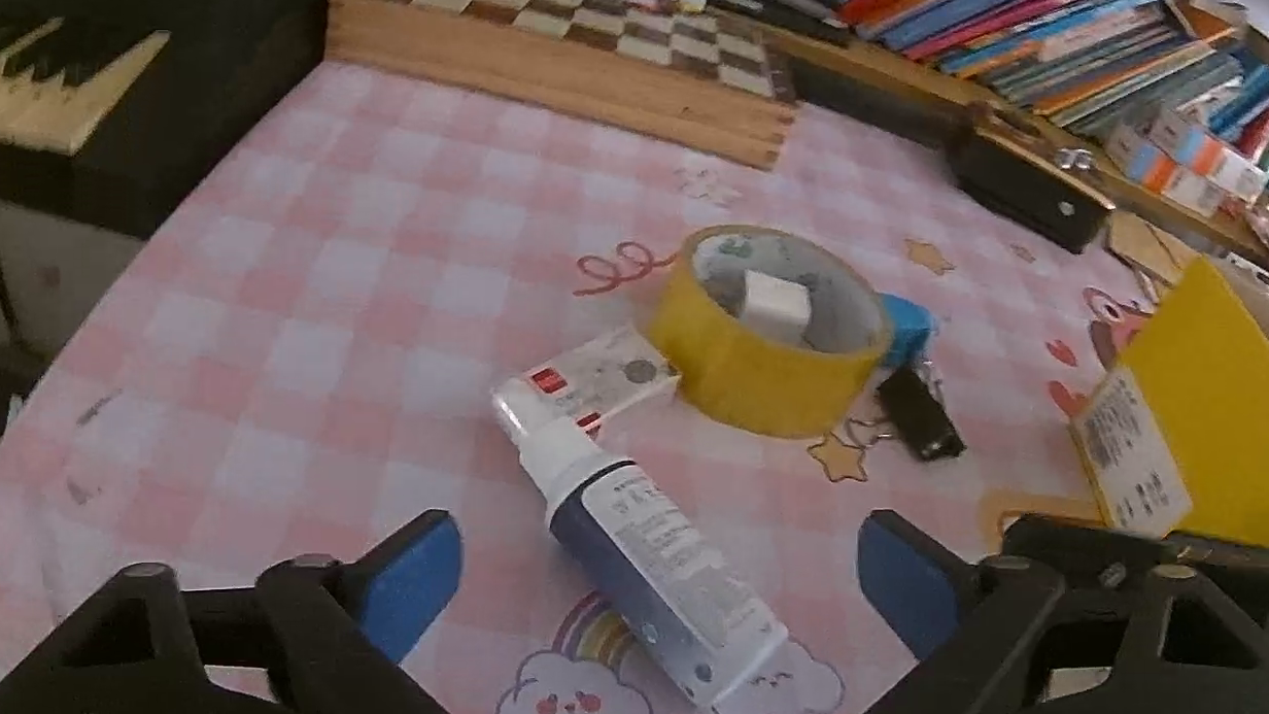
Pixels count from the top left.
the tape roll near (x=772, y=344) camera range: 26.8 centimetres
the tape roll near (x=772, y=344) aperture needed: 8.6 centimetres
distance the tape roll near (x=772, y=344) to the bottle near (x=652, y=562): 9.9 centimetres
